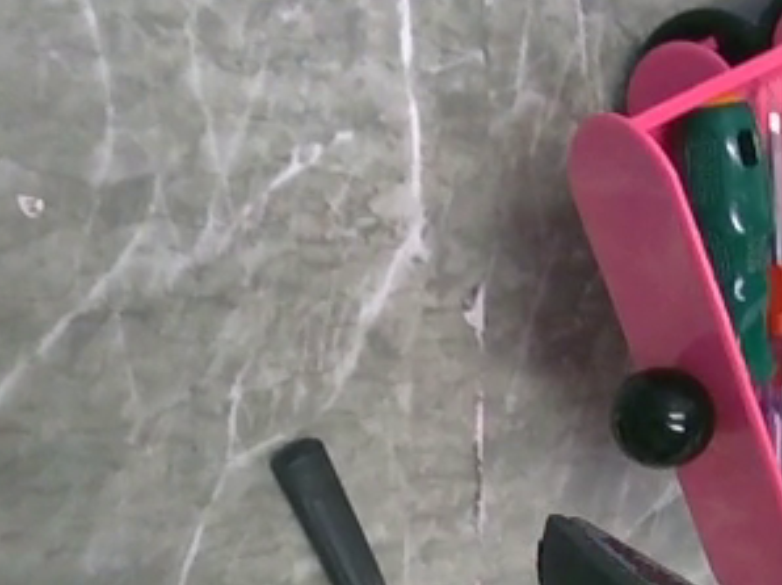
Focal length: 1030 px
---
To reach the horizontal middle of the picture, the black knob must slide left.
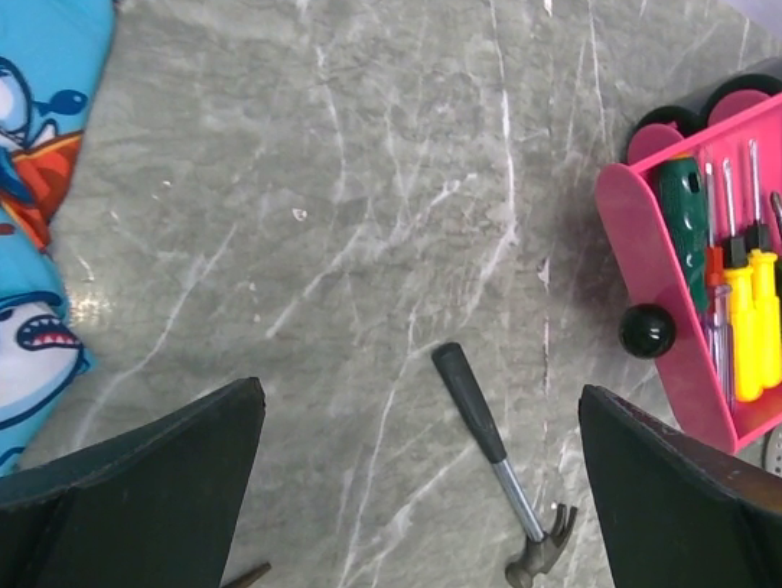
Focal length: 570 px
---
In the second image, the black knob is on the right.
